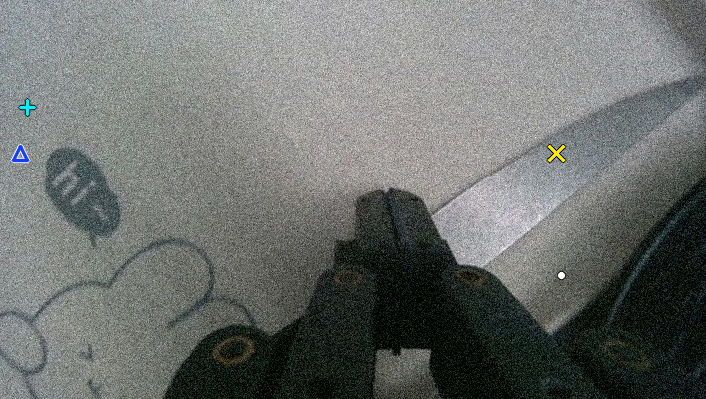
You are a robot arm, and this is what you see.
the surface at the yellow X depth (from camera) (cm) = 11.1
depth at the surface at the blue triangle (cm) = 11.5
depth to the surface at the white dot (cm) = 10.9
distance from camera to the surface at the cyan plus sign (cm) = 11.5
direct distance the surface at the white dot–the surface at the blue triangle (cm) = 17.4
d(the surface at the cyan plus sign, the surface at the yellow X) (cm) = 16.8
